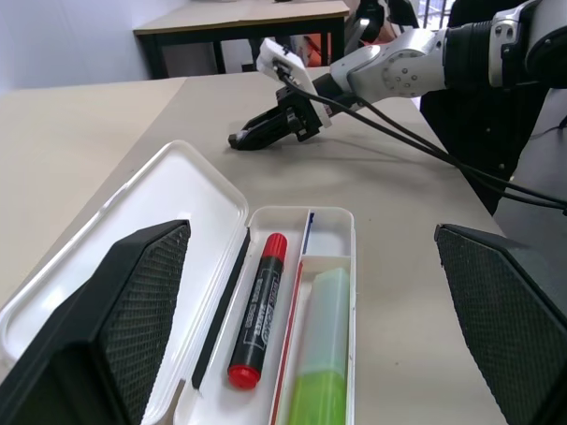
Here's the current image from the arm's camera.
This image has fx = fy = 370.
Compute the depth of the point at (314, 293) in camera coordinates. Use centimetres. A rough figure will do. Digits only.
26
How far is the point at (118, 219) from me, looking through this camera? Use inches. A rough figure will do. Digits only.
9
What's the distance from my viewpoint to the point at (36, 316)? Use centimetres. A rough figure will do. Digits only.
17
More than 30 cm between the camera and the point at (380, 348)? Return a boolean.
False
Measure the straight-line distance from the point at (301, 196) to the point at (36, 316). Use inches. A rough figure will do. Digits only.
10
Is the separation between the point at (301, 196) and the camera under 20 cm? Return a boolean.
False
